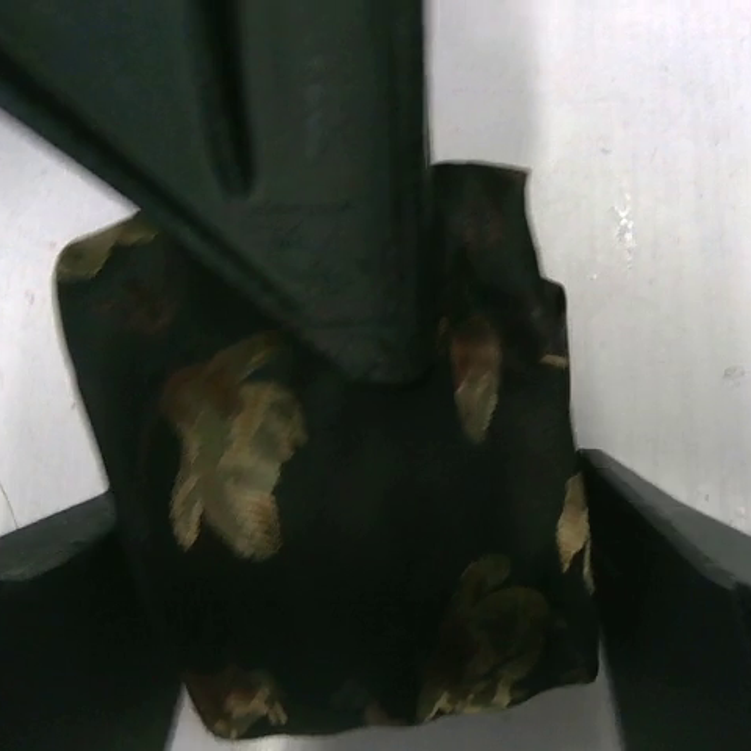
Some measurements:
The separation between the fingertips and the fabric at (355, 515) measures 59 mm.
